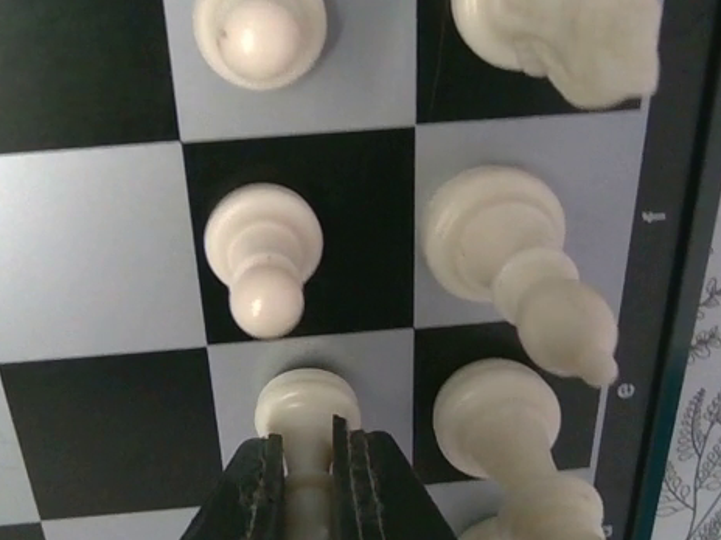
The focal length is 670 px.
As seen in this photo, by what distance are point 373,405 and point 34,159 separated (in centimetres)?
6.3

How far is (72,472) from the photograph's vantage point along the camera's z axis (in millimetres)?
107

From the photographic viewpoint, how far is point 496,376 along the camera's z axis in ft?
0.347

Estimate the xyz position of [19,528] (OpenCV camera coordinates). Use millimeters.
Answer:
(-58, 44, 110)

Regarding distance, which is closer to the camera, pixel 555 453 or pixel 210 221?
pixel 210 221

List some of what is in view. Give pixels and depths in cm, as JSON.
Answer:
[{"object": "knight", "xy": [553, 5], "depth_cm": 6.8}, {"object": "white pawn", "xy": [309, 439], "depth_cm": 9.9}, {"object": "bishop", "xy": [515, 261], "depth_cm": 8.0}]

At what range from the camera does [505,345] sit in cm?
10.8

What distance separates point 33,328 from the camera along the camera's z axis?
0.312ft

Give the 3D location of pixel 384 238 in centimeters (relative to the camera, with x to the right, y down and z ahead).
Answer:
(0.3, -0.5, 9.7)

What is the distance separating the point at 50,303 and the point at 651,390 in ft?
0.319

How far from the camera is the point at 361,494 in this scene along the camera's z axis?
0.250ft

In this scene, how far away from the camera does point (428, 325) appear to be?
105mm

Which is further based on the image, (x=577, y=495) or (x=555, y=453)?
(x=555, y=453)

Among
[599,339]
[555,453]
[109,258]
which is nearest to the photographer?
[599,339]

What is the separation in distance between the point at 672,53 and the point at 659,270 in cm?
3.3

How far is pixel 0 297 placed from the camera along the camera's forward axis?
0.092 metres

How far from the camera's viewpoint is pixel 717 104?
3.74 inches

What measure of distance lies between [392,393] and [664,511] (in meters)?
0.083
